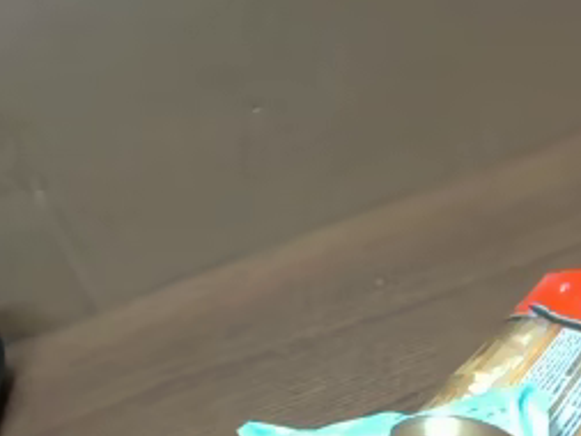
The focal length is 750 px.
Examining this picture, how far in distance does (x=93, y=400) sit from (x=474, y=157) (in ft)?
1.200

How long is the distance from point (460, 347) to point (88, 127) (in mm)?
346

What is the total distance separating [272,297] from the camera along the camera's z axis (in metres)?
0.562

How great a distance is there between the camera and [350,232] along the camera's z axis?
619mm

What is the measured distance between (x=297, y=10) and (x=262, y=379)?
0.287m

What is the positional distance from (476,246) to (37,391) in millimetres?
343

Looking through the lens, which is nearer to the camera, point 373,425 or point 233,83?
point 373,425

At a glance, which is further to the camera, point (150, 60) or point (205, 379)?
point (150, 60)

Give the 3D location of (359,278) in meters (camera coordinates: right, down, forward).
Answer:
(0.050, 0.044, 0.541)

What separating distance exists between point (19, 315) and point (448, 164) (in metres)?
0.399

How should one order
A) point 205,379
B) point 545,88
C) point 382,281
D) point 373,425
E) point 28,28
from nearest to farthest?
1. point 373,425
2. point 205,379
3. point 382,281
4. point 28,28
5. point 545,88

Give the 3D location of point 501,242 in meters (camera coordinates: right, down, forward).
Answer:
(0.146, 0.017, 0.517)

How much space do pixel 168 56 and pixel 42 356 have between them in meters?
0.267

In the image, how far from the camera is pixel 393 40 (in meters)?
0.595

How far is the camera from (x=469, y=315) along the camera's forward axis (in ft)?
1.489

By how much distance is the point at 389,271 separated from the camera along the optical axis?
537 millimetres

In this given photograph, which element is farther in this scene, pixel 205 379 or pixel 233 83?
pixel 233 83

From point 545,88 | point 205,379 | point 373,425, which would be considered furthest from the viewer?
point 545,88

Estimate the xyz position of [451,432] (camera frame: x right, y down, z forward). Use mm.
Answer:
(52, 69, 239)

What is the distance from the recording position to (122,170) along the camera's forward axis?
0.616m

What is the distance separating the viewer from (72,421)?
1.657ft

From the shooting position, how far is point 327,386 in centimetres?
43.9

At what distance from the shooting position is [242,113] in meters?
0.607
